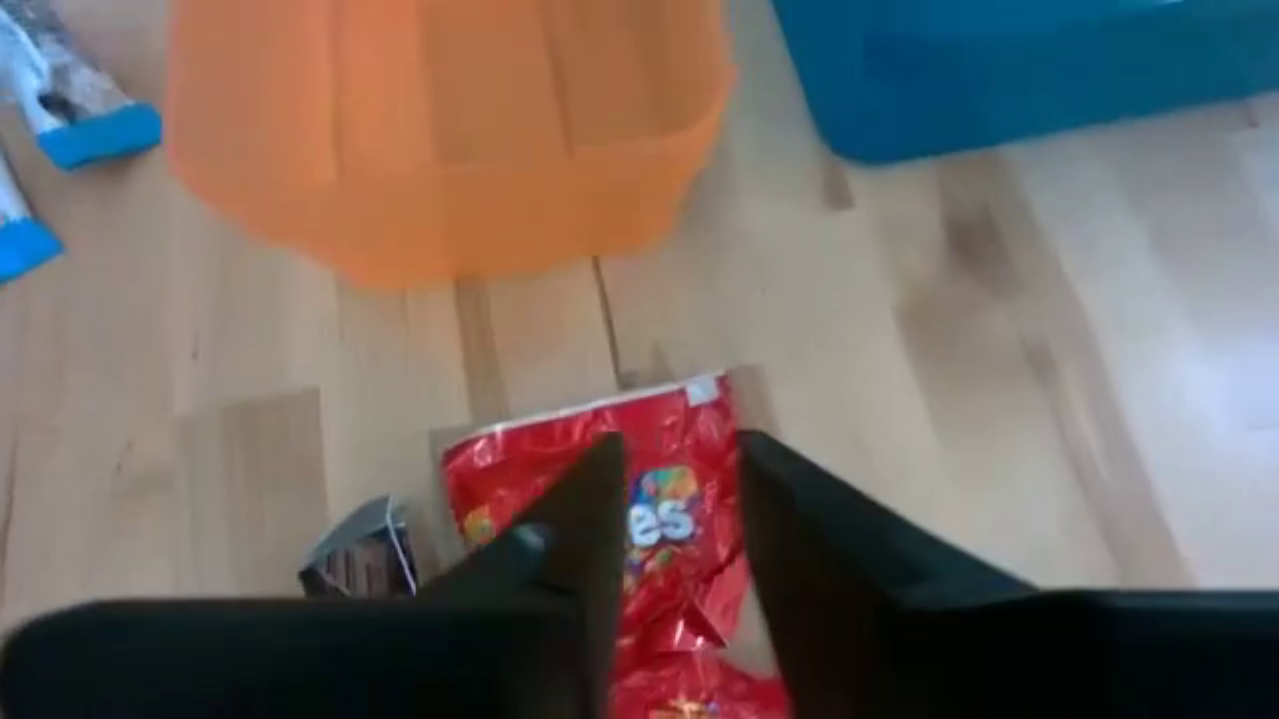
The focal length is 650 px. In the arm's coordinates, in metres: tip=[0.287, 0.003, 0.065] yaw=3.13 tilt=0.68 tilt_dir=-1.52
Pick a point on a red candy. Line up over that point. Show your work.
Red candy: at (690, 560)
Going straight down, the gripper lands at: (690, 505)
Error right in the picture ≈ 0.000 m
Error up in the picture ≈ -0.014 m
Picture right, in the arm's axes = (cos(yaw), sin(yaw)) = (cos(3.13), sin(3.13)) = (-1.000, 0.012)
Picture up, in the arm's axes = (-sin(yaw), cos(yaw)) = (-0.012, -1.000)
Move = error right × picture right + error up × picture up = 0.000 × (-1.000, 0.012) + (-0.014) × (-0.012, -1.000) = (0.000, 0.014) m
Target = tip + move = (0.287, 0.003) + (0.000, 0.014) = (0.287, 0.017) m
Distance to move = √(0.000² + 0.014²) = 0.014 m
Lined up to begin with (within 0.02 m)? 0.014 < 0.02, so yes
